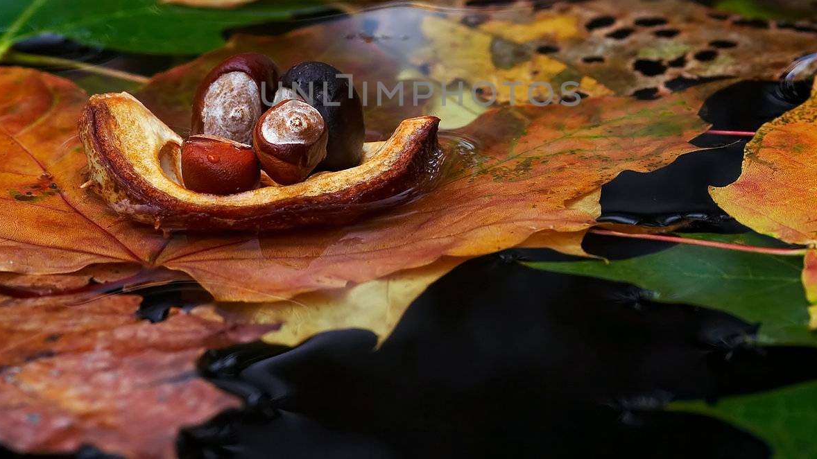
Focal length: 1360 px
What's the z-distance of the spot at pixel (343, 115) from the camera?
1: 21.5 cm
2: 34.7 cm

1

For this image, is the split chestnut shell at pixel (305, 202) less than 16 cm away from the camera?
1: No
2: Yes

1

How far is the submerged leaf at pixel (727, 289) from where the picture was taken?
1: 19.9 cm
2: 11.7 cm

1

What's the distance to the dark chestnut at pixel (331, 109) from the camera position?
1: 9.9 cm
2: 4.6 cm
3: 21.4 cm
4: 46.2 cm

3

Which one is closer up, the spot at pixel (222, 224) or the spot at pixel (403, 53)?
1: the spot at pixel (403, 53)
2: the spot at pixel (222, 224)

2

